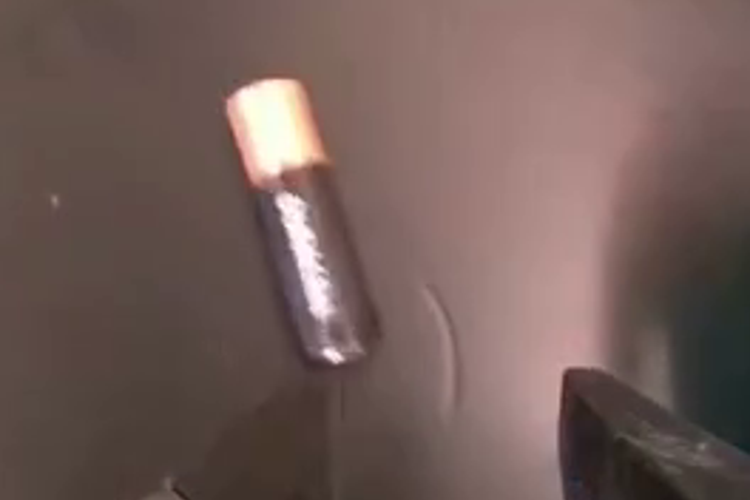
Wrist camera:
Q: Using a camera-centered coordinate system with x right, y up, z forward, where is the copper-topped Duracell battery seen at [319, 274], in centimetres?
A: (-0.5, -0.4, 17.4)
